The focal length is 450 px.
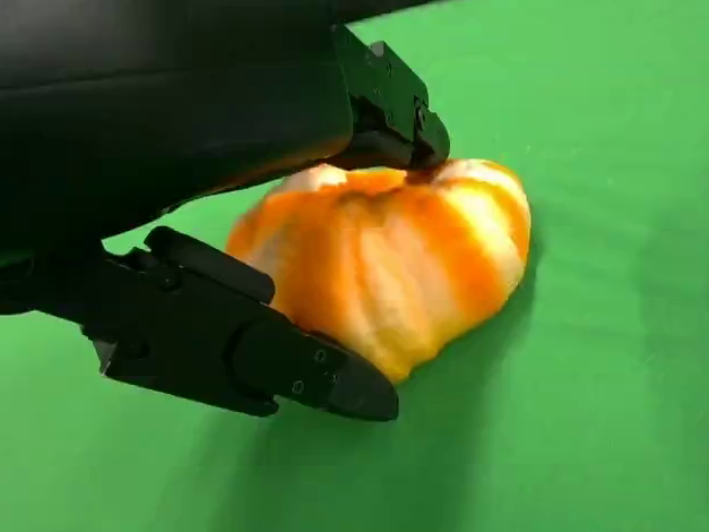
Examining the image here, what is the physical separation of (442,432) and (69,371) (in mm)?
183

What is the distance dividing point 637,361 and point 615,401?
14 mm

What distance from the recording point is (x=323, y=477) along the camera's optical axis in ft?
0.420

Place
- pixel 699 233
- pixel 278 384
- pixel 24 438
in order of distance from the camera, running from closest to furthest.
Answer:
pixel 278 384 < pixel 699 233 < pixel 24 438

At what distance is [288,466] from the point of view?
13.4cm

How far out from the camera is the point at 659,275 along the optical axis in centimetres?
13.3

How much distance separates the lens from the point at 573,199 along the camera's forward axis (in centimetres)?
17.0

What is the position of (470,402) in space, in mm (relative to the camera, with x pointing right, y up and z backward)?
(34, -39, -127)

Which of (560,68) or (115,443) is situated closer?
(115,443)

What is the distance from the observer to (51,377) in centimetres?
21.3

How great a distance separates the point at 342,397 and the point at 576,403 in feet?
0.203

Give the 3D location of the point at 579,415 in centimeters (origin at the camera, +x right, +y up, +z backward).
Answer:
(5.8, -3.9, -11.3)

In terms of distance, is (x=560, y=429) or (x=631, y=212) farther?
(x=631, y=212)

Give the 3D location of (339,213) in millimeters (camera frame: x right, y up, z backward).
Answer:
(-4, 16, -135)

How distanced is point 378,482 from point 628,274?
0.099 meters

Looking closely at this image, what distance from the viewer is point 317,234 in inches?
5.23

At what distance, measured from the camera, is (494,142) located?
0.217m

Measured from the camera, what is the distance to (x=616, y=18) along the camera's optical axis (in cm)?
26.4

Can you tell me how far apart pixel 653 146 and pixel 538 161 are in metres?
0.043

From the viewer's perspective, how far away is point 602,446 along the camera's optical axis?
10.7 cm

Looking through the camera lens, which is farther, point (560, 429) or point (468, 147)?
point (468, 147)

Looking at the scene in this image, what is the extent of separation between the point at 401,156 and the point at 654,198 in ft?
0.312

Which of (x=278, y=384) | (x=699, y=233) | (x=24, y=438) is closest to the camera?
(x=278, y=384)
